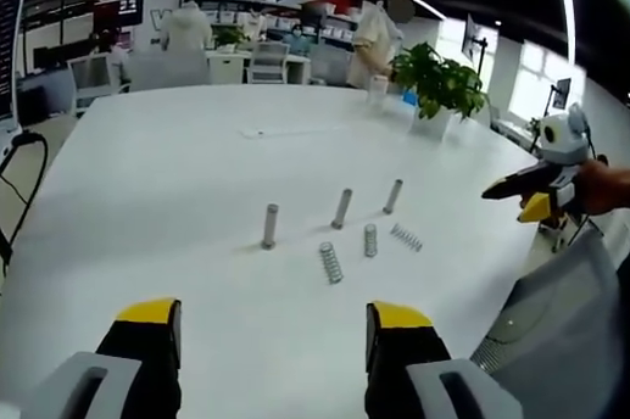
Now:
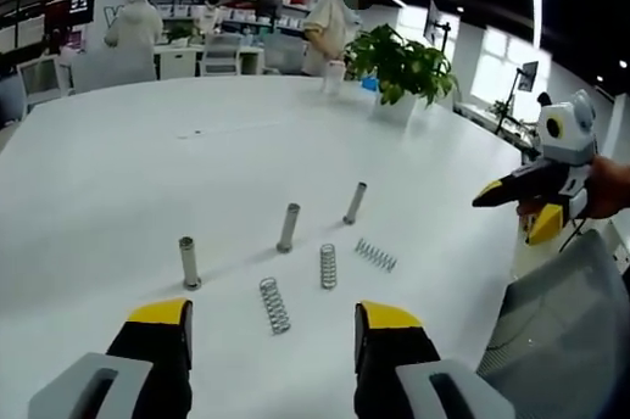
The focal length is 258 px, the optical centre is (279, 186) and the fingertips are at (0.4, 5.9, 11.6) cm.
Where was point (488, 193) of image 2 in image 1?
[495, 187]
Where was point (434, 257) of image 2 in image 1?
[455, 244]
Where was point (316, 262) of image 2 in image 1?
[361, 238]
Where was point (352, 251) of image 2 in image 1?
[389, 233]
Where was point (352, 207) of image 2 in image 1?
[390, 200]
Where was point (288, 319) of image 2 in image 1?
[340, 274]
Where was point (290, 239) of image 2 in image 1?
[343, 218]
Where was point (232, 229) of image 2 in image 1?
[295, 209]
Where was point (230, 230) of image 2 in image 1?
[294, 210]
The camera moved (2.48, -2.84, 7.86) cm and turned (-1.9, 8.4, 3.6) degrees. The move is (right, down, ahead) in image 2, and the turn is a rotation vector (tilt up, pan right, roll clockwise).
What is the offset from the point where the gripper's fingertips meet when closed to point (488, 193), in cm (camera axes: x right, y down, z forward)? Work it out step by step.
In image 1: (495, 187)
Lens distortion: too large to triangulate
Estimated depth ≈ 20.2 cm
Right of the camera ≈ 21.5 cm
Down from the camera ≈ 0.7 cm
From the fingertips = (right, down, depth) − fingertips = (21.5, 0.7, 20.2) − (0.4, 5.9, 11.6) = (21.1, -5.2, 8.6) cm
Between the fingers? no
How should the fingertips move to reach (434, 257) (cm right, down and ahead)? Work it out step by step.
In image 1: (455, 244)
Lens distortion: large, but it mostly cancels out here
With the camera's turn undone = (455, 244) rotated by (1.9, -8.4, -3.6) degrees = (406, 222)
Parallax in y = 222 − 257 = -35 px
Pixels from centre = 222 − 186 = 36 px
Depth = (focal length × move down − pixels from centre × move ahead) ÷ parallax = (258 × (-2.84) − 36 × 7.86) ÷ (-35) = (-732.72 − 282.96) ÷ (-35) = -1015.68 ÷ (-35) = 29.0 cm
Right of the camera ≈ 20.6 cm
Down from the camera ≈ 9.5 cm
From the fingertips = (right, down, depth) − fingertips = (20.6, 9.5, 29.0) − (0.4, 5.9, 11.6) = (20.2, 3.6, 17.4) cm
Between the fingers? no
